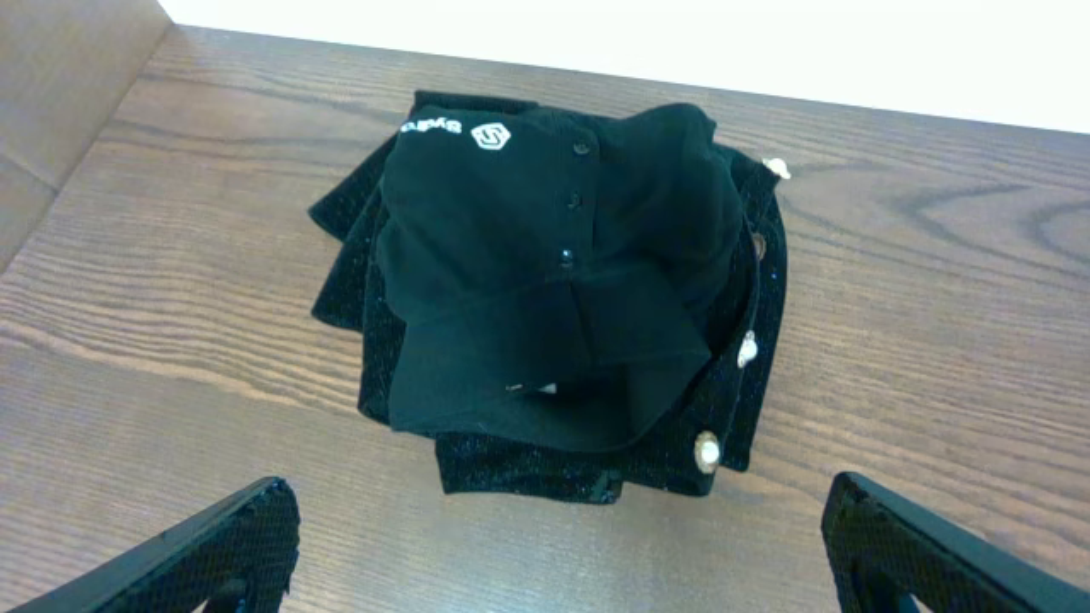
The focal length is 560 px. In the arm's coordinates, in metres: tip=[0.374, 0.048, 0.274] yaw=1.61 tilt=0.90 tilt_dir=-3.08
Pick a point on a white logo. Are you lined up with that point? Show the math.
White logo: pixel (489, 135)
Going straight down, the gripper lands at: (559, 549)
Gap right in the picture ≈ -0.044 m
Gap up in the picture ≈ 0.240 m
Picture right, in the arm's axes = (cos(yaw), sin(yaw)) = (cos(1.61), sin(1.61)) = (-0.039, 0.999)
Picture up, in the arm's axes = (-sin(yaw), cos(yaw)) = (-0.999, -0.039)
Move = gap right × picture right + gap up × picture up = -0.044 × (-0.039, 0.999) + 0.240 × (-0.999, -0.039) = (-0.238, -0.053) m
Target = tip + move = (0.374, 0.048) + (-0.238, -0.053) = (0.136, -0.005) m
Distance to move = √((-0.238)² + (-0.053)²) = 0.244 m
Lined up (within 0.02 m)? 0.244 ≥ 0.02, so no
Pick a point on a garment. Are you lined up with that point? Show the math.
Garment: pixel (622, 188)
Going straight down, the gripper lands at: (559, 549)
Gap right in the picture ≈ 0.041 m
Gap up in the picture ≈ 0.210 m
Picture right, in the arm's axes = (cos(yaw), sin(yaw)) = (cos(1.61), sin(1.61)) = (-0.039, 0.999)
Picture up, in the arm's axes = (-sin(yaw), cos(yaw)) = (-0.999, -0.039)
Move = gap right × picture right + gap up × picture up = 0.041 × (-0.039, 0.999) + 0.210 × (-0.999, -0.039) = (-0.211, 0.033) m
Target = tip + move = (0.374, 0.048) + (-0.211, 0.033) = (0.163, 0.081) m
Distance to move = √((-0.211)² + 0.033²) = 0.214 m
Lined up (within 0.02 m)? 0.214 ≥ 0.02, so no
